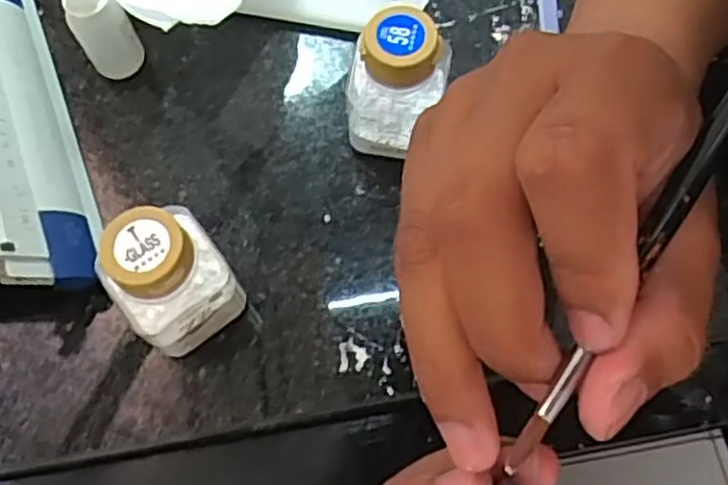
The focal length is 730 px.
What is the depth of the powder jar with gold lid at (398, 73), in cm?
31.1
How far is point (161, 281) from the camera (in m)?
0.261
